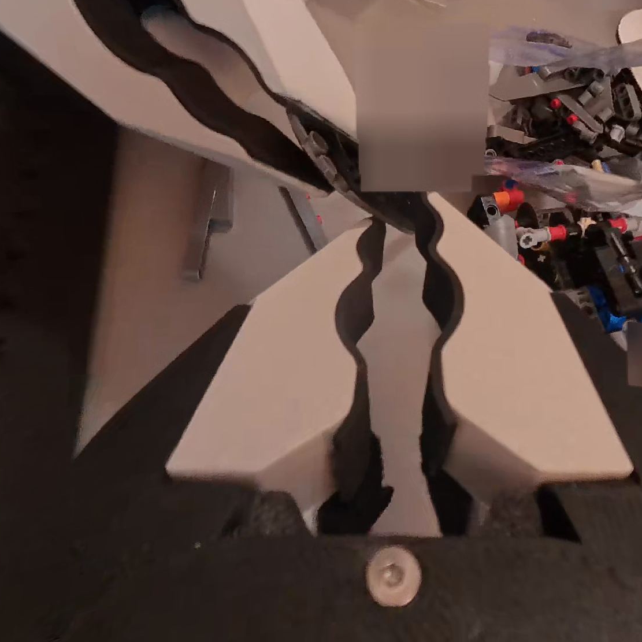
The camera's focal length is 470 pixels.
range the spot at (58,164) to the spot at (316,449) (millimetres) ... 233
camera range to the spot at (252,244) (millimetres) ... 250
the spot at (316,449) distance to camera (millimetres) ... 72
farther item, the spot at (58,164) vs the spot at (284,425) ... spot at (58,164)
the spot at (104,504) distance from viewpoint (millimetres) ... 69
